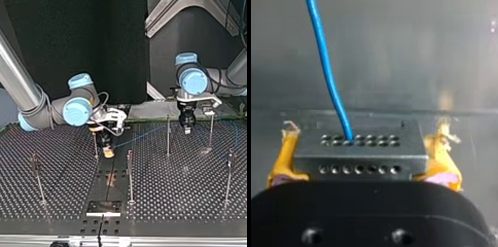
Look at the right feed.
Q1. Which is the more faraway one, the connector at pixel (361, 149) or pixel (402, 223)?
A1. the connector at pixel (361, 149)

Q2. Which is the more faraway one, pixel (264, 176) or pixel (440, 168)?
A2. pixel (264, 176)

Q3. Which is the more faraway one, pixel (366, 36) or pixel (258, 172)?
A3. pixel (258, 172)

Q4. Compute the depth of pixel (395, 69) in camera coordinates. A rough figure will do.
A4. around 7 inches

